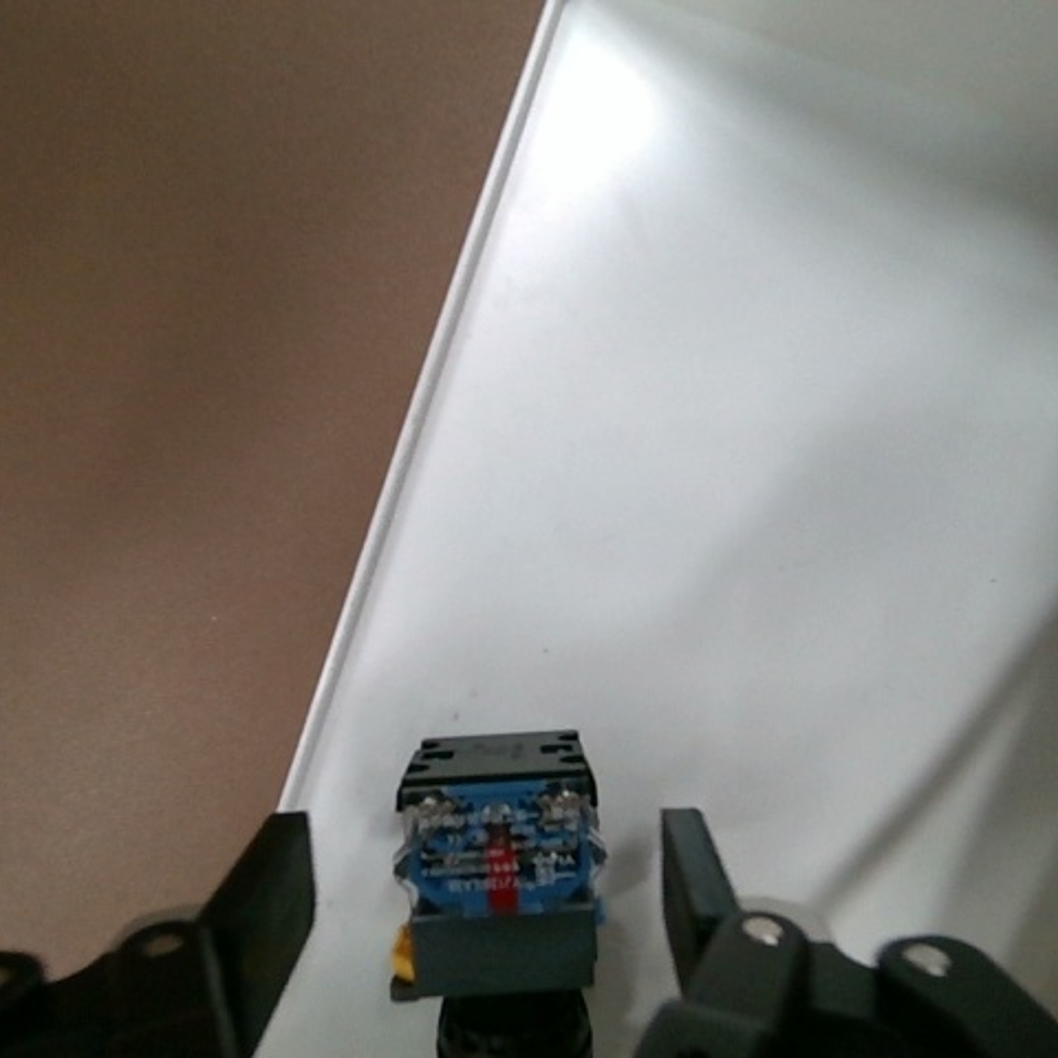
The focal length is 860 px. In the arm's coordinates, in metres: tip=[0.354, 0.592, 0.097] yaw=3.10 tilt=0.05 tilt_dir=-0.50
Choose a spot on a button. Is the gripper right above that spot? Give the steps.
Button: pixel (494, 873)
Going straight down, the gripper lands at: (484, 842)
Error right in the image ~ 0.004 m
Error up in the image ~ 0.002 m
Image right, in the arm's axes = (cos(yaw), sin(yaw)) = (cos(3.10), sin(3.10)) = (-0.999, 0.042)
Image up, in the arm's axes = (-sin(yaw), cos(yaw)) = (-0.042, -0.999)
Move = error right * image right + error up * image up = 0.004 * (-0.999, 0.042) + 0.002 * (-0.042, -0.999) = (-0.004, -0.002) m
New position = tip + move = (0.354, 0.592) + (-0.004, -0.002) = (0.350, 0.590) m
Length of the move = sqrt((-0.004)**2 + (-0.002)**2) = 0.004 m
Lined up (within 0.02 m)? 0.004 < 0.02, so yes
